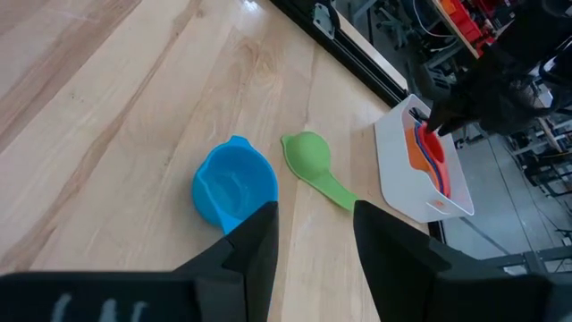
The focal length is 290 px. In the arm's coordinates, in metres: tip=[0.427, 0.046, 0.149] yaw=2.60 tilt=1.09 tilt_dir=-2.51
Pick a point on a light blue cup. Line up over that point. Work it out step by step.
Light blue cup: pixel (233, 190)
Where the gripper would land: (177, 282)
Offset right in the picture ≈ 0.032 m
Offset up in the picture ≈ 0.085 m
Picture right, in the arm's axes = (cos(yaw), sin(yaw)) = (cos(2.60), sin(2.60)) = (-0.857, 0.516)
Picture up, in the arm's axes = (-sin(yaw), cos(yaw)) = (-0.516, -0.857)
Move = offset right × picture right + offset up × picture up = 0.032 × (-0.857, 0.516) + 0.085 × (-0.516, -0.857) = (-0.071, -0.056) m
Target = tip + move = (0.427, 0.046) + (-0.071, -0.056) = (0.356, -0.010) m
Distance to move = √((-0.071)² + (-0.056)²) = 0.090 m
Lined up before the move (within 0.02 m)? 0.090 ≥ 0.02, so no
